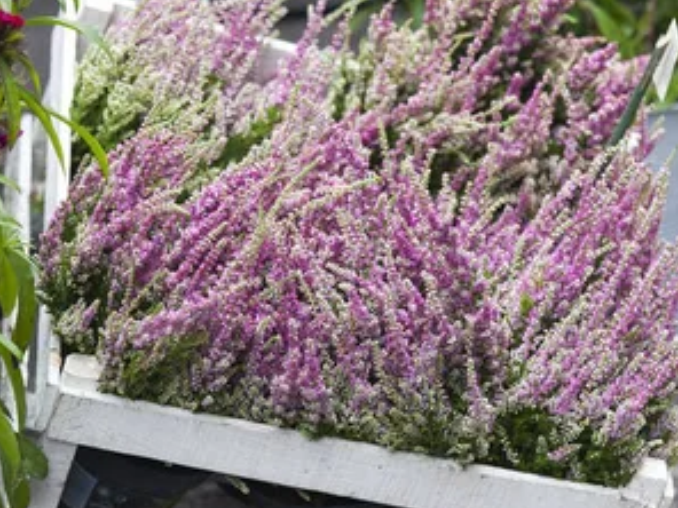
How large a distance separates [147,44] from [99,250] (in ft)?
1.33

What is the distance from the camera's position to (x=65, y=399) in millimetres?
1959

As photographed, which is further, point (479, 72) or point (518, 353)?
point (479, 72)

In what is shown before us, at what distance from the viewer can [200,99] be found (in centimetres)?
228

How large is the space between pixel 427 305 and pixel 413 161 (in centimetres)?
32

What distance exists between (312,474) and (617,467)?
0.34 metres

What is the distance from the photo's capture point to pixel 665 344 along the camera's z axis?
2.01 meters

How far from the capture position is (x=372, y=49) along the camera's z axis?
238cm

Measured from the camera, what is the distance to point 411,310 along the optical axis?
196cm

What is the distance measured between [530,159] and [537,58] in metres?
0.19

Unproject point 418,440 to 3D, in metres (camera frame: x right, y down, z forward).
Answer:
(0.09, 0.21, 1.95)

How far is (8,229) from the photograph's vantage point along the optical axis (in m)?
1.92

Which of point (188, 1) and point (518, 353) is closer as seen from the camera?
point (518, 353)

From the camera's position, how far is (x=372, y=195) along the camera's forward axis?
7.03 feet

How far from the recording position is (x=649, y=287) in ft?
6.63

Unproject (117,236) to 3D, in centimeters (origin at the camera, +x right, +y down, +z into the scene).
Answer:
(-25, -2, 201)

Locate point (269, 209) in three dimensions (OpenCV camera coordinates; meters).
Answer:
(-0.08, -0.05, 2.07)

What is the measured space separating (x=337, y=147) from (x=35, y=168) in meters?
0.72

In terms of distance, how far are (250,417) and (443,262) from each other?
0.91 feet

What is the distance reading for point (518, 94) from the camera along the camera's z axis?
2383 mm

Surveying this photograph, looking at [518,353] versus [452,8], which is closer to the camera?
[518,353]
